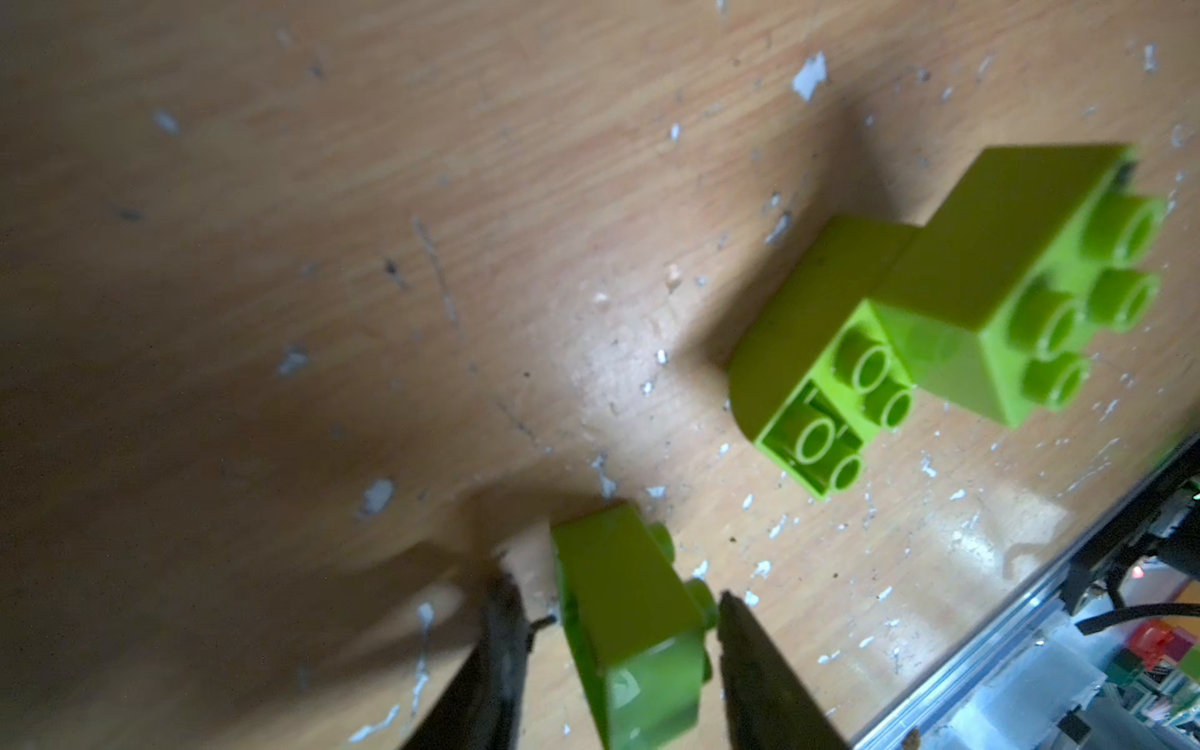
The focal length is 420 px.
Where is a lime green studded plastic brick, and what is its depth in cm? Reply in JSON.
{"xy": [819, 381], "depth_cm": 8.1}
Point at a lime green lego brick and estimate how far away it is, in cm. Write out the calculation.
Position in the image: (1014, 277)
Edge pixels: (944, 203), (1101, 327)
Size in pixels = √((1101 - 944)² + (327 - 203)²) = 200 px
Real size ≈ 3.3 cm
Depth = focal length × real size / size in pixels = 420 × 3.3 / 200 = 6.9 cm
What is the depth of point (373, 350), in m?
0.063
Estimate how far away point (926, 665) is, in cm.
25.2
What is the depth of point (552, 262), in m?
0.068
